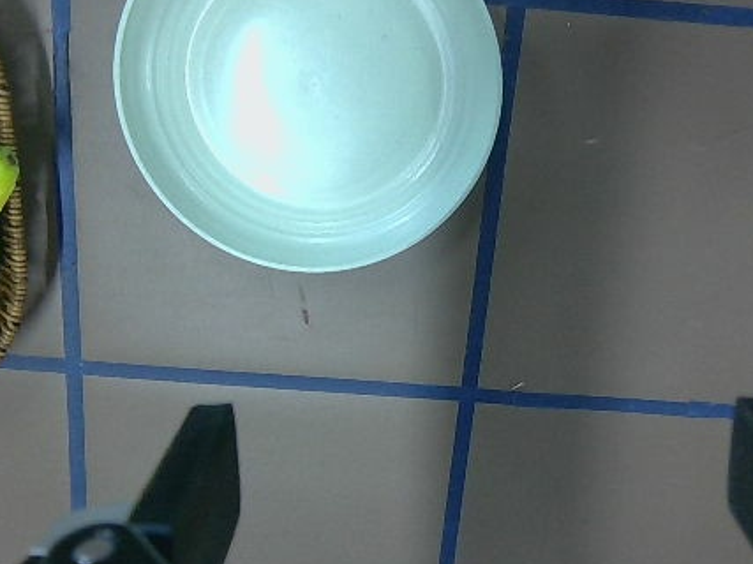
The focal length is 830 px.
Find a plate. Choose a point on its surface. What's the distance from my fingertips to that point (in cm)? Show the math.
Where the fingertips would meet: at (482, 417), depth ≈ 15.9 cm
Plate: at (307, 78), depth ≈ 44.1 cm
Forward = object depth - fingertip depth = 44.1 - 15.9 = 28.2 cm
Right of the fingertips ≈ -7.3 cm
Down from the fingertips ≈ -11.3 cm
Straight-line distance = √(forward² + right² + down²) = √(28.2² + (-7.3)² + (-11.3)²) = 31.2 cm
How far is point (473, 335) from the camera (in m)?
0.495
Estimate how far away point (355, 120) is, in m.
0.448
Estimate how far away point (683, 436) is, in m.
0.519
